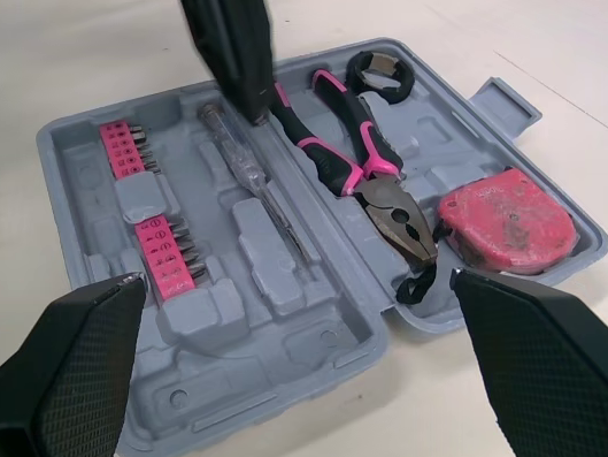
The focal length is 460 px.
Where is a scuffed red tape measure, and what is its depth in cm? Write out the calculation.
Location: (507, 226)
Edges: (465, 185), (548, 268)
Apparent size = sqrt((548 - 465)^2 + (268 - 185)^2) = 117 px
Real size ≈ 5.6 cm
Depth = focal length * real size / apparent size = 460 * 5.6 / 117 = 22.0 cm
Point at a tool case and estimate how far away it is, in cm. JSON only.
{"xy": [231, 347], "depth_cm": 19.7}
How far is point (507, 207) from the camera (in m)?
0.233
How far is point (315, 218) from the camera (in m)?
0.231
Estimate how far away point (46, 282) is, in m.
0.222
